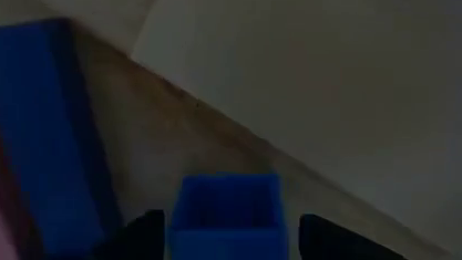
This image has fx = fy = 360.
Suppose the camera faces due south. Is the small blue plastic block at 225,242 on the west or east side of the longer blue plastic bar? West
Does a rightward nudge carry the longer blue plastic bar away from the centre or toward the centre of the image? Toward the centre
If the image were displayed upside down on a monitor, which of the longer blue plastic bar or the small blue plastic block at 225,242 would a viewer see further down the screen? The longer blue plastic bar
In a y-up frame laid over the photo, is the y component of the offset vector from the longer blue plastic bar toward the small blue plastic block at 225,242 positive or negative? Negative
